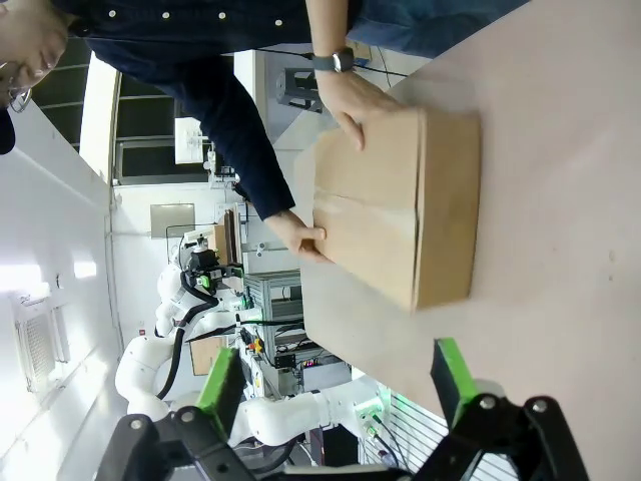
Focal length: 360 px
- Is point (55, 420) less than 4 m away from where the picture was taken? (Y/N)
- Y
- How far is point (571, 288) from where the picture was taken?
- 0.33 m.
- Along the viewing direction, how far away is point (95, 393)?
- Roughly 3.46 m from the viewpoint.
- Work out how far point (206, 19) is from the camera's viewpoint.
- It's about 0.50 m away.
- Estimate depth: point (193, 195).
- The camera is 5.30 m from point (193, 195).
